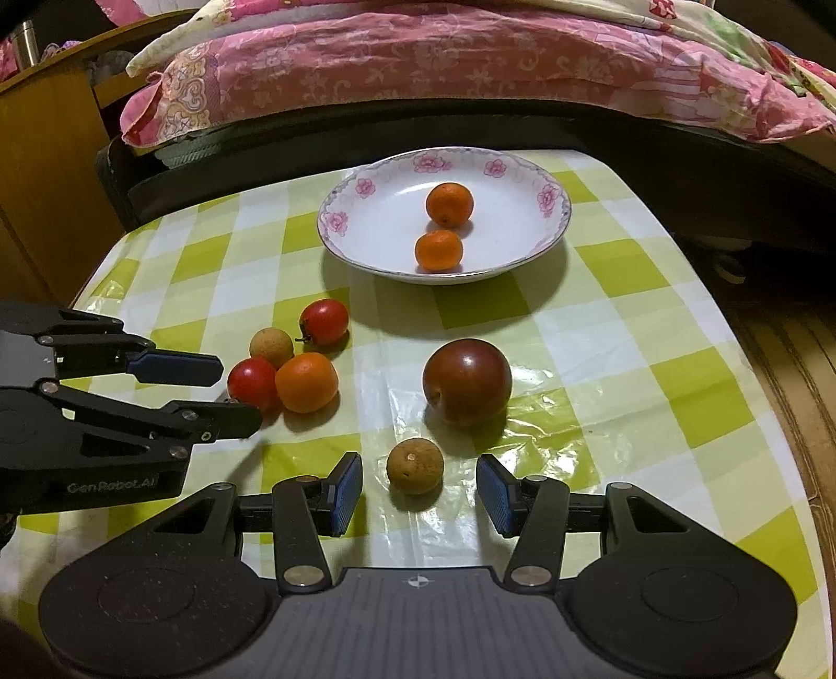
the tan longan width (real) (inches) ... 1.0
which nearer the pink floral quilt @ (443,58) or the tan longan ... tan longan
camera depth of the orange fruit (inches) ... 7.5
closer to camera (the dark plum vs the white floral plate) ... dark plum
